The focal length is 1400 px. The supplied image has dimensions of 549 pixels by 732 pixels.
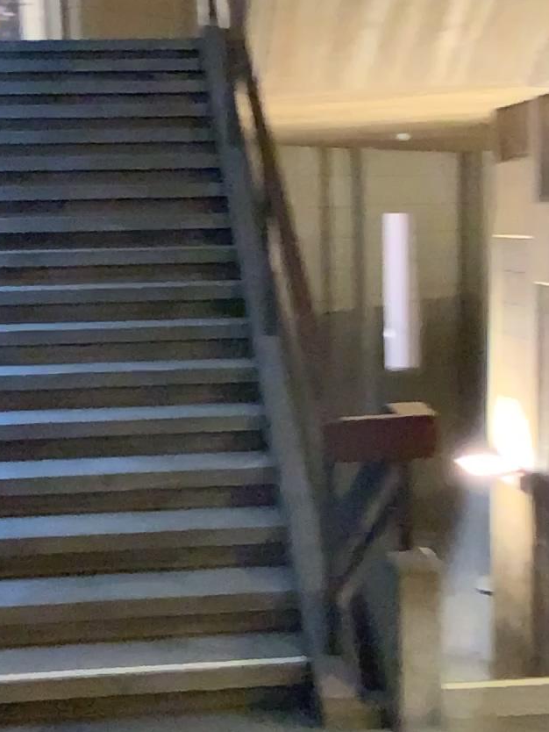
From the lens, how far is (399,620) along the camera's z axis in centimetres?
414

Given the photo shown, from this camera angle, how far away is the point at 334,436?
416 cm

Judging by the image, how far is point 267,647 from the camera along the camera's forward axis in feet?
14.8

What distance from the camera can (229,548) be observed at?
4932 millimetres

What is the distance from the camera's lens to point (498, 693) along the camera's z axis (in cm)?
442
